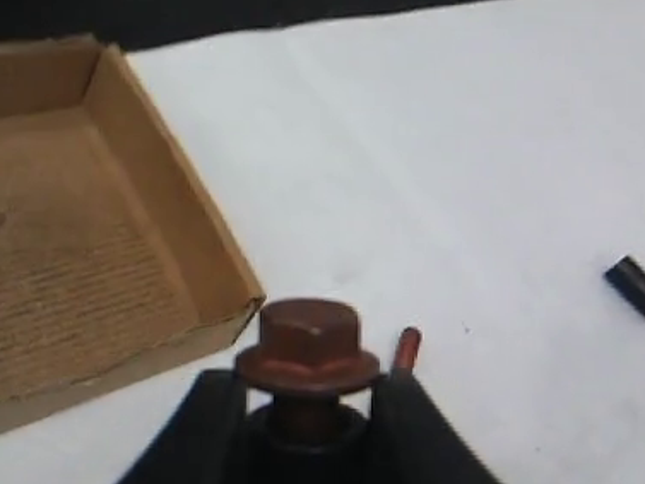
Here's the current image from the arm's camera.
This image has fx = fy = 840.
Query: For this image, is the surface at (594, 70) less than 100 cm away from the camera?
Result: yes
Query: For this image, is the surface at (313, 135) less than 110 cm away from the camera?
Result: yes
Query: For this image, is the surface at (551, 426) less than 100 cm away from the camera?
Result: yes
Query: For this image, is the surface at (103, 462) less than 63 cm away from the camera?
Result: yes
Query: For this image, is the surface at (608, 211) less than 90 cm away from the camera?
Result: yes
